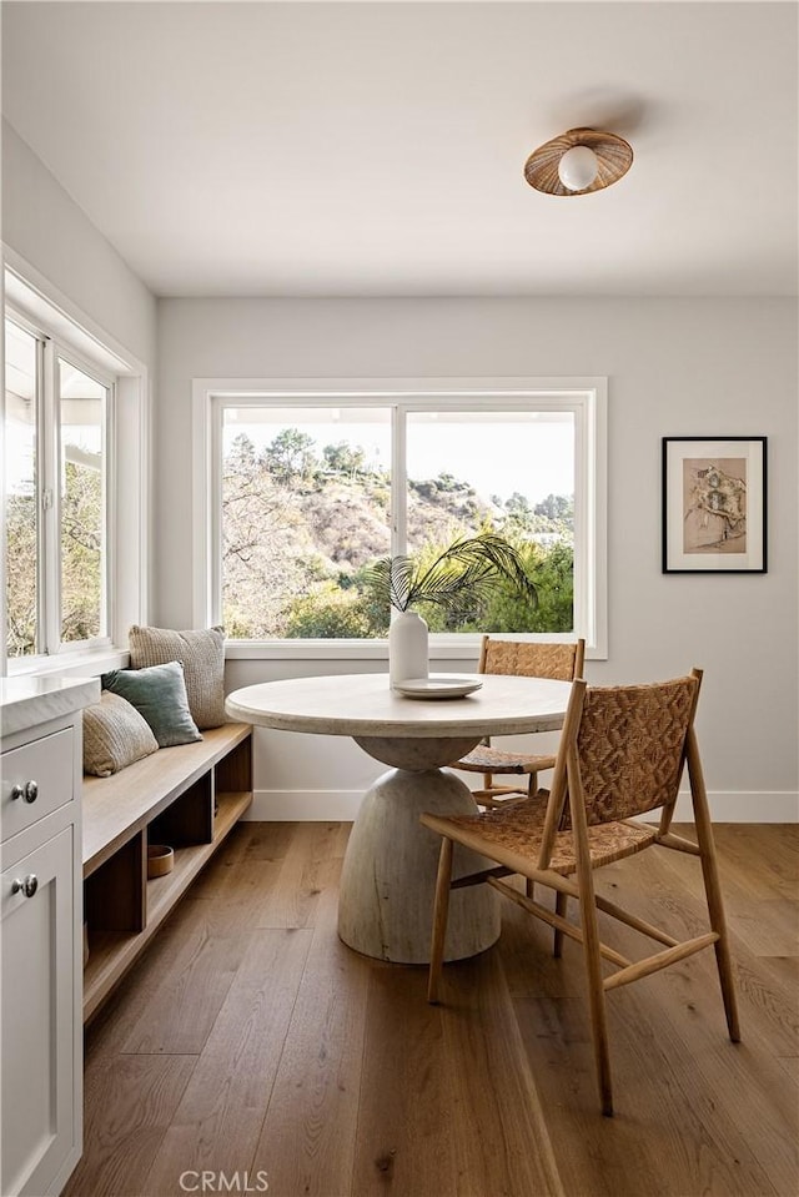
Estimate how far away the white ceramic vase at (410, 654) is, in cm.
253.3
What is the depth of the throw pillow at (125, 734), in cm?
279.7
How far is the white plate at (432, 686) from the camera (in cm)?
233.0
